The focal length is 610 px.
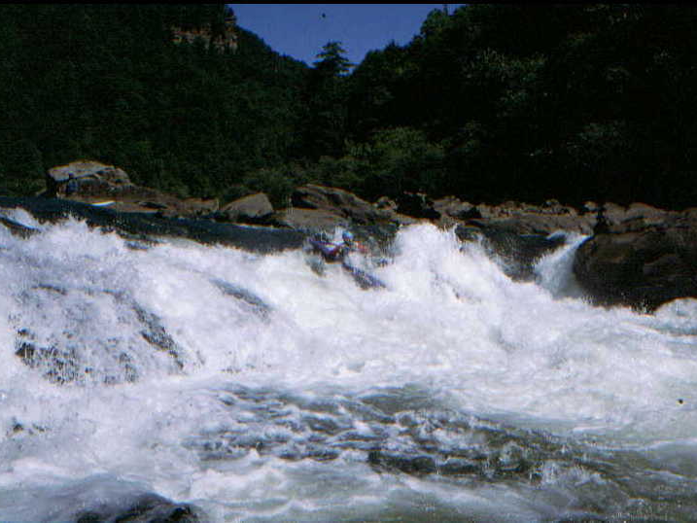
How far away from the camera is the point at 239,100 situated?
37610 millimetres

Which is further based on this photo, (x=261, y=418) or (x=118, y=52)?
(x=118, y=52)

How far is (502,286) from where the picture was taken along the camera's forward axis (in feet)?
33.2

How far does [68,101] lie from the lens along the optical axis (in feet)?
65.4

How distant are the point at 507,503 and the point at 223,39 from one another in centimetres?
3707

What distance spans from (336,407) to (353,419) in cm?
28

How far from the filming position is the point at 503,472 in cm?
343

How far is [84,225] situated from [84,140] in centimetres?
1695

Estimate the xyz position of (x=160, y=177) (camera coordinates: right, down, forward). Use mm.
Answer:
(-8352, -3745, 27391)

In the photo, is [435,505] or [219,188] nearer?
[435,505]

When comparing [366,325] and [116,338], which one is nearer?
[116,338]

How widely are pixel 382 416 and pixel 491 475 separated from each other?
3.82 ft

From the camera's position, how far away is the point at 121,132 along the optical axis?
2643cm

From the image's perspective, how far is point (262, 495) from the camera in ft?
10.3

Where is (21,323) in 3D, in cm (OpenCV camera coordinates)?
(-242, 46, 458)

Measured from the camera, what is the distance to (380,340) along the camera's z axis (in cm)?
671

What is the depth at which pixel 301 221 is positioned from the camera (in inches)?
568

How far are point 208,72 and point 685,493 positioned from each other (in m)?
36.4

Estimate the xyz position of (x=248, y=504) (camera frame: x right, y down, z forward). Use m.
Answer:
(-0.50, 1.21, 3.05)

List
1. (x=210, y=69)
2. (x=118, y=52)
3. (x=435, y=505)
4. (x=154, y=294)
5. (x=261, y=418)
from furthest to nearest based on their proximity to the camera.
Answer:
(x=210, y=69)
(x=118, y=52)
(x=154, y=294)
(x=261, y=418)
(x=435, y=505)

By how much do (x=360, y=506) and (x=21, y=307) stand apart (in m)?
3.15

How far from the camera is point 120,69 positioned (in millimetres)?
24767

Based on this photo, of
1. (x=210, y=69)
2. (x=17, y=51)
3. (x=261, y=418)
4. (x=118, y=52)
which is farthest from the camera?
(x=210, y=69)
